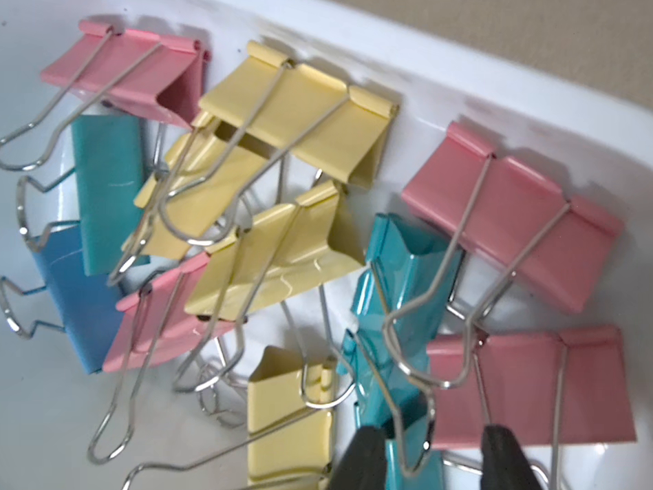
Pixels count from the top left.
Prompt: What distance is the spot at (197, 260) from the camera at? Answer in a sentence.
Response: The camera sees the spot at (197, 260) at a depth of 17.3 centimetres.

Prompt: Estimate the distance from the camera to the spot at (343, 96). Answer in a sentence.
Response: The spot at (343, 96) sits 13.7 centimetres from the camera.

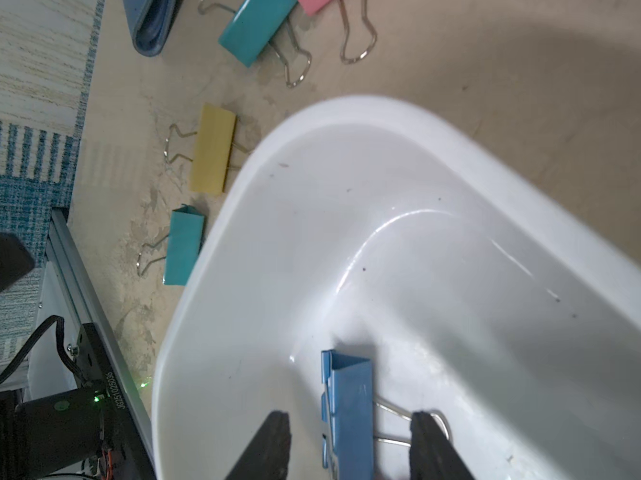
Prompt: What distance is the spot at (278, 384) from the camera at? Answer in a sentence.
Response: The camera sees the spot at (278, 384) at a depth of 16.4 centimetres.

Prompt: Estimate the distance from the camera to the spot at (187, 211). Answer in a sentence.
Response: The spot at (187, 211) sits 24.7 centimetres from the camera.

